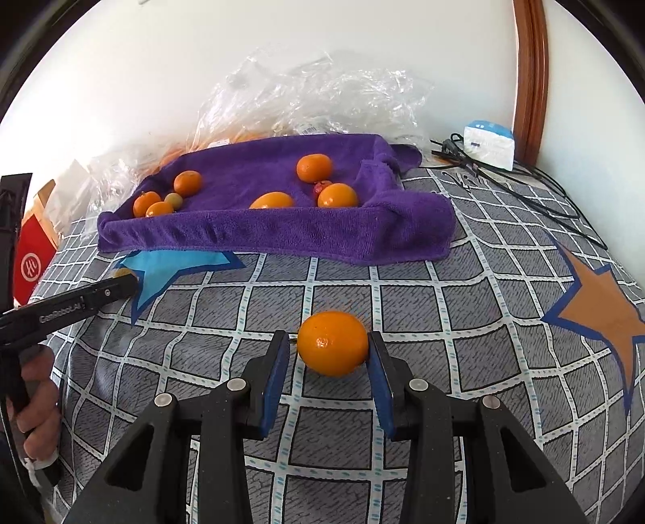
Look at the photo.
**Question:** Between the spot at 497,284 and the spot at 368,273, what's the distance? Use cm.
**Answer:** 9.0 centimeters

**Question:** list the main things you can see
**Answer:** oranges, small fruits, purple towel, clear plastic bag, checked cover, star shapes, cable, white and blue box, gripper, hand

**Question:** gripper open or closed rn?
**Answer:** open

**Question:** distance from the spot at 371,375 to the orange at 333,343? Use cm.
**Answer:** 2.2 centimeters

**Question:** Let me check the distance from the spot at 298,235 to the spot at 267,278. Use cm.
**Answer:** 3.8 centimeters

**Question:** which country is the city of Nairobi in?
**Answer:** Kenya

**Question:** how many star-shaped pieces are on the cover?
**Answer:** There are two, one blue and one brown.

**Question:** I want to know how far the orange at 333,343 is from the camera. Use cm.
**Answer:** 10.3 centimeters

